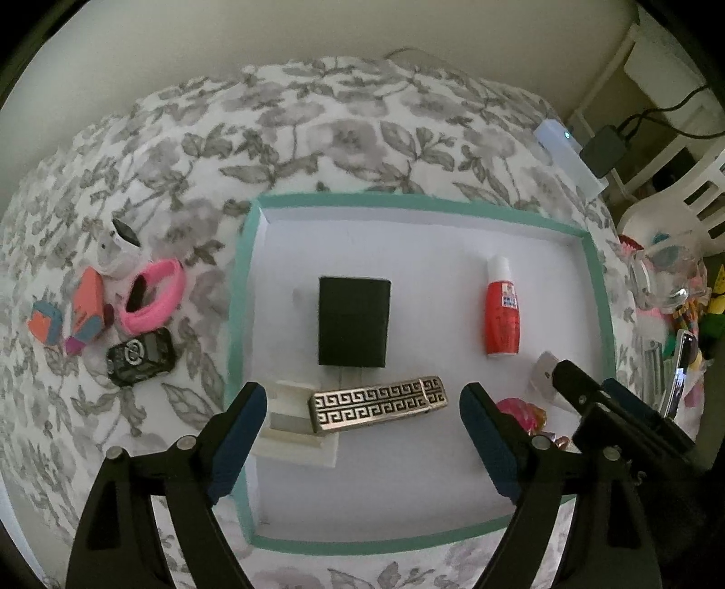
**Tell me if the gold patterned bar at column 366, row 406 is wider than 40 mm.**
no

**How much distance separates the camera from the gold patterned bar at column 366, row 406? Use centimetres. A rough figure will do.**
about 14 cm

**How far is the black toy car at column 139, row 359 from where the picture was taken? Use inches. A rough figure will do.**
about 6 in

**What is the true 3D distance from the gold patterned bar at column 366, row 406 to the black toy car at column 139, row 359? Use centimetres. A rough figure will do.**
about 15 cm

